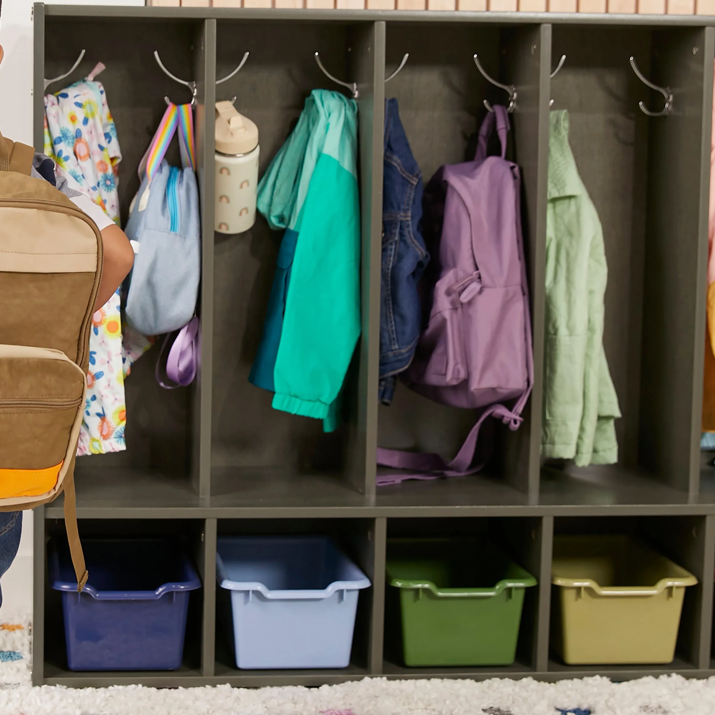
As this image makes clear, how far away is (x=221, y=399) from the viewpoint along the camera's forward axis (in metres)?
2.96

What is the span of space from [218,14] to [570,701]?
163 cm

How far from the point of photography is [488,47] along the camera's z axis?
9.61ft

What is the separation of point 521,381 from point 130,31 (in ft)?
4.04

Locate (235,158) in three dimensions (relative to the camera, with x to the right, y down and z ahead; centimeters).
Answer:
(-27, -44, 260)

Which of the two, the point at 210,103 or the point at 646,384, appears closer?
the point at 210,103

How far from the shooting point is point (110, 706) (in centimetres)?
242

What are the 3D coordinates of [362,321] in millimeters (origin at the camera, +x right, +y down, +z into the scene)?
(11, -81, 2675)

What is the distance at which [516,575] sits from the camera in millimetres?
2759

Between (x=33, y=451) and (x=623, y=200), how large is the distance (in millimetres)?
1857

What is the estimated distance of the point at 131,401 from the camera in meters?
2.92

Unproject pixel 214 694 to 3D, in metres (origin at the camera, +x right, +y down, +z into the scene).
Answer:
(-0.30, 0.70, 2.52)

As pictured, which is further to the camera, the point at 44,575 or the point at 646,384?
the point at 646,384

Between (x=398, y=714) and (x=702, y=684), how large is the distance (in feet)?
2.31

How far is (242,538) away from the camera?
116 inches

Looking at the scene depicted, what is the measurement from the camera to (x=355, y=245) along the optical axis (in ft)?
8.80

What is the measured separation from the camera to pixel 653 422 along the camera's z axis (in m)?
2.98

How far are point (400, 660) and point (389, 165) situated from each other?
1.11 metres

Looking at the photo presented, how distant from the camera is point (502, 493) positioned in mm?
2754

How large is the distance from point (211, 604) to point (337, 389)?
54 cm
